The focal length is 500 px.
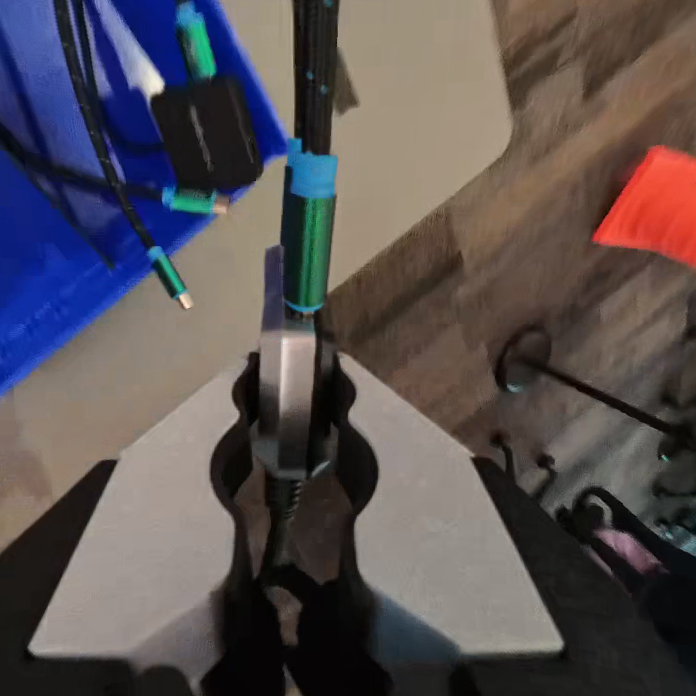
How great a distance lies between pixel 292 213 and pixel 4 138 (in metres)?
0.312

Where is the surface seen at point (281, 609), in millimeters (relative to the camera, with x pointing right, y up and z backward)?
(-48, -188, -332)

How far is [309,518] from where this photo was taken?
144.5cm

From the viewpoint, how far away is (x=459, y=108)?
0.542 m

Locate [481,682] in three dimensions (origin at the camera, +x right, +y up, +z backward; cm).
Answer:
(1.6, -4.0, -5.7)

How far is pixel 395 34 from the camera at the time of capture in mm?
479

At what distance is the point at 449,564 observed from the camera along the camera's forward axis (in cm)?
7.2

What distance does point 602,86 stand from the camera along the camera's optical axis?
159.9 cm

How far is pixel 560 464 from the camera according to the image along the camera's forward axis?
7.652ft

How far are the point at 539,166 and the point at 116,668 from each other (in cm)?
170.5

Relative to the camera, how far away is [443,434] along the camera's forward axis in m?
0.102

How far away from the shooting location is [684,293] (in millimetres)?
2290

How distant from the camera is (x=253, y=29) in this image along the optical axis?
1.355 ft

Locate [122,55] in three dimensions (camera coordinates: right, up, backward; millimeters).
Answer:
(-161, 199, -369)
